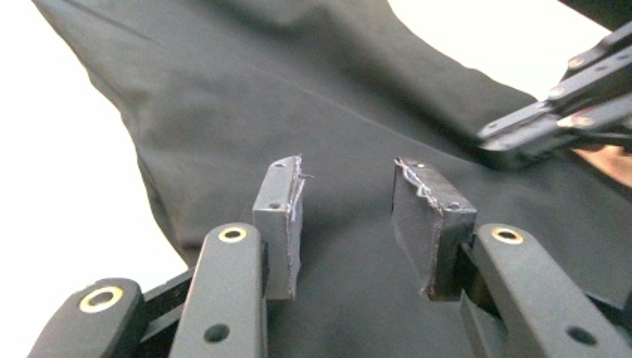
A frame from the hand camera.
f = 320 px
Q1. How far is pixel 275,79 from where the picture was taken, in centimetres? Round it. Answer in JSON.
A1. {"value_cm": 20}

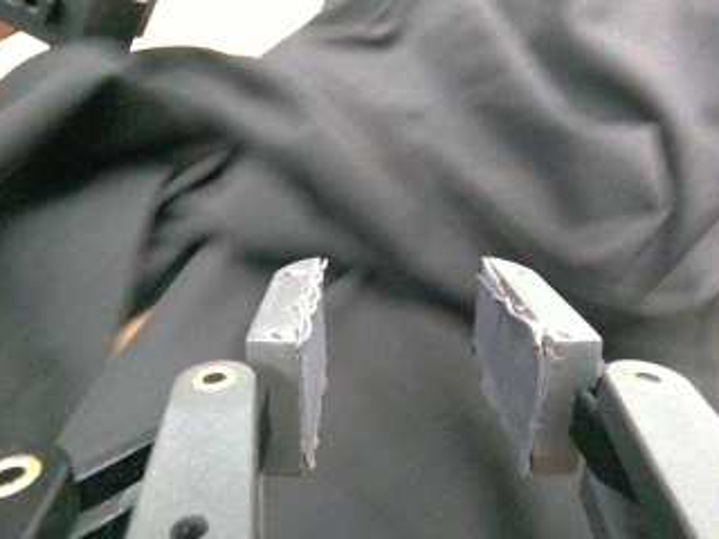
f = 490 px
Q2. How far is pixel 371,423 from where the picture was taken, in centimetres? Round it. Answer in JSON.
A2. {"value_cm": 16}

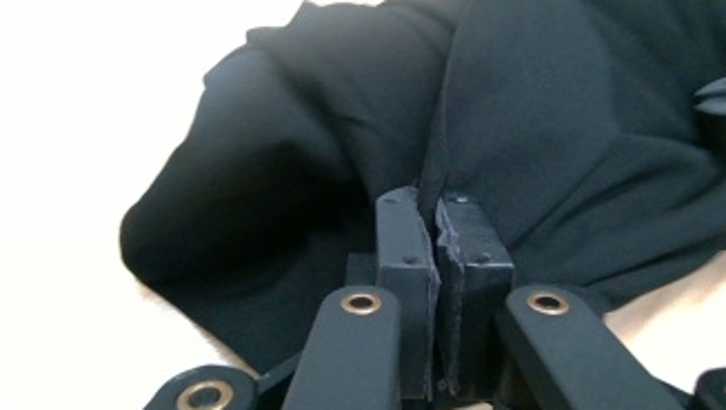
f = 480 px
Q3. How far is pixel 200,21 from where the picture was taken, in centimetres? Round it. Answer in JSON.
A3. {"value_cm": 20}

